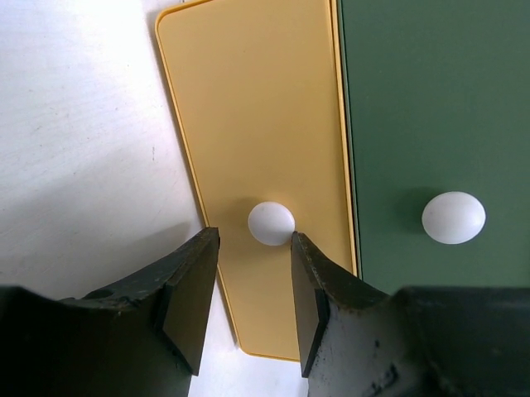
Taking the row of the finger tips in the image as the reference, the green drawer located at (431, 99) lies above it.
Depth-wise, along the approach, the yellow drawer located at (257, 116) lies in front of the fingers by 0.026 m.
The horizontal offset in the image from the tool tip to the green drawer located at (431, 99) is 0.062 m to the right.
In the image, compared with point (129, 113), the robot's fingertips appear lower.
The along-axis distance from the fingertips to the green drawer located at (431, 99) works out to 0.014 m.
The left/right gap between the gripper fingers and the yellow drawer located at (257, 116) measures 0.003 m to the right.
